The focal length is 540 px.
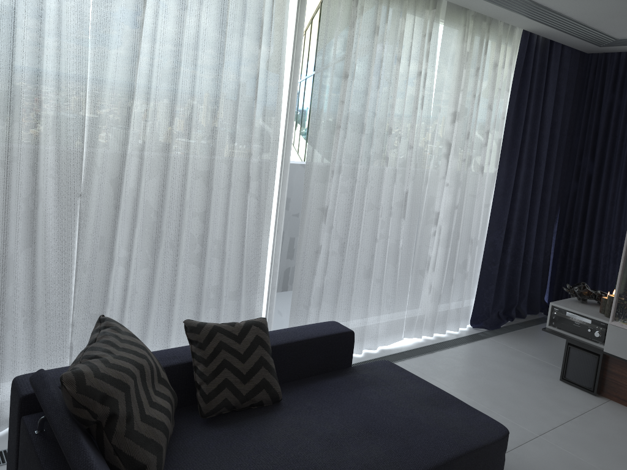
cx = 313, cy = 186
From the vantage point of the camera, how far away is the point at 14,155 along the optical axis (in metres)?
2.39

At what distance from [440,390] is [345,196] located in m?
1.33

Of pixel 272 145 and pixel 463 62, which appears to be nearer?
pixel 272 145

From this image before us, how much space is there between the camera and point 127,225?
2.75m

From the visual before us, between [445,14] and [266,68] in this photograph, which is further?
[445,14]

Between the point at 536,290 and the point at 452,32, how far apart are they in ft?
8.87

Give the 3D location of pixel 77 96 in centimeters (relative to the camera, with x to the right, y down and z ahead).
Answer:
(-109, -42, 250)

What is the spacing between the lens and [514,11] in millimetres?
3860

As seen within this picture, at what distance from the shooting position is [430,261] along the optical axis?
163 inches

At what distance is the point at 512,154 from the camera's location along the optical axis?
4642mm

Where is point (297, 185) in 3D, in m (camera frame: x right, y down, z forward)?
(-0.10, -0.01, 3.58)

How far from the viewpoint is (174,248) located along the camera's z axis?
2.91 m

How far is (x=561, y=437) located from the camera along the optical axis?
3.03 m

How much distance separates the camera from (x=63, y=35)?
243 centimetres

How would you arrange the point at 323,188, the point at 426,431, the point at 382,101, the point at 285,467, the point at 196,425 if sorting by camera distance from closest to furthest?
the point at 285,467 → the point at 196,425 → the point at 426,431 → the point at 323,188 → the point at 382,101

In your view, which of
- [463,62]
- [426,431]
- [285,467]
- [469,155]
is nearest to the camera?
[285,467]

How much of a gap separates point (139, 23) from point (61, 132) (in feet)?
2.06

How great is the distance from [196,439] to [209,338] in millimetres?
407

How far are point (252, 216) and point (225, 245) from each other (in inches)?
9.8

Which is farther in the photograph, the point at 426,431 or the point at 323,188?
the point at 323,188

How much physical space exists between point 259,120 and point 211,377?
148cm

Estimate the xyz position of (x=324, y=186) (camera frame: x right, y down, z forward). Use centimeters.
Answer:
(7, 0, 340)

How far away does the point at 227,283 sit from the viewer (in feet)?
10.5
